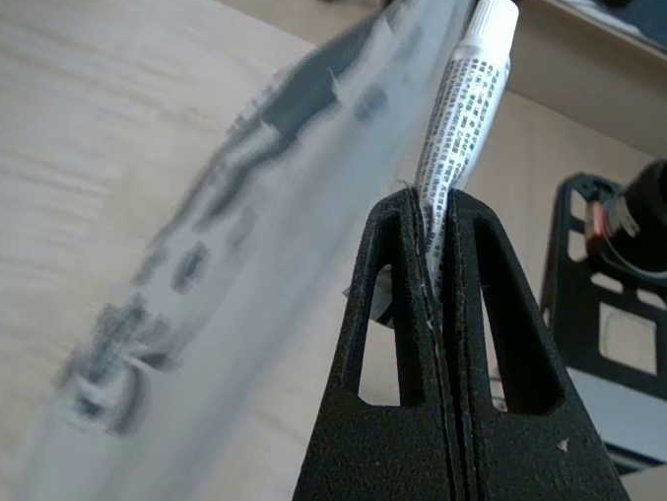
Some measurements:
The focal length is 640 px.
How much farther from the viewer is point column 528, row 121 than point column 643, row 476?
(a) 1125 mm
(b) 570 mm

(a) 1125 mm

Depth of point column 87, row 180 from the viewer?
(a) 602 mm
(b) 287 mm

(b) 287 mm

Would point column 295, row 3 be more than 600 mm from the camera in this shot?
(a) No
(b) Yes

(b) Yes

How far off is point column 617, row 440 from whoever took this picture?
(a) 1137 mm
(b) 1766 mm
(c) 732 mm
(d) 471 mm

(d) 471 mm

camera to point column 75, row 134 distance pls
(a) 435 mm
(b) 945 mm
(c) 641 mm
(d) 295 mm

(d) 295 mm

Estimate the distance that separates point column 75, row 134 and point column 87, row 180.
(a) 25 mm
(b) 46 mm

(a) 25 mm

Depth to point column 524, row 51, please.
(a) 433 mm
(b) 1381 mm
(c) 773 mm

(b) 1381 mm

